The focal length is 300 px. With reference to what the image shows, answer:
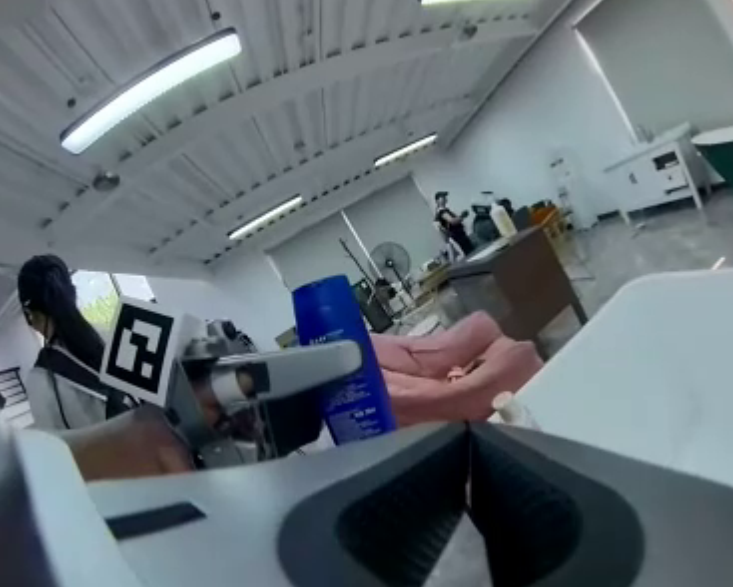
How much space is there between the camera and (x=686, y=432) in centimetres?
53.8

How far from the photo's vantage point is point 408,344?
1.445m

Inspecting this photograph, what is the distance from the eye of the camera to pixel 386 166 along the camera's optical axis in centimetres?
517.2

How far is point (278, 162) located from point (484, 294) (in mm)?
3250

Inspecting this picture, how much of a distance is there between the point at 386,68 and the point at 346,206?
2.711 m

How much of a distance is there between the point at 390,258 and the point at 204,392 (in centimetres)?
528.1

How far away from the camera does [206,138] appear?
240.7 centimetres

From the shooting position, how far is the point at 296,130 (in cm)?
335.9

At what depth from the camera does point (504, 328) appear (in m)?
1.833

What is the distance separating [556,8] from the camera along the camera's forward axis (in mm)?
2109

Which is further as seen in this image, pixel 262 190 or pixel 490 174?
pixel 490 174

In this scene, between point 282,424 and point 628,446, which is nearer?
point 282,424

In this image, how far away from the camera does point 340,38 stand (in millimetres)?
2161

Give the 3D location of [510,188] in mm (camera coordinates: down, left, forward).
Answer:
(-1939, -2523, 4823)

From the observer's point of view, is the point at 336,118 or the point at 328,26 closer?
the point at 328,26

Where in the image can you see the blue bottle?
[360, 408]

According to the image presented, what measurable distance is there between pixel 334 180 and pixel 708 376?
5.210m

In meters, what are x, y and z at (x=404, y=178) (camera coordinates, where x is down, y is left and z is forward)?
(-2.064, -0.604, 5.226)
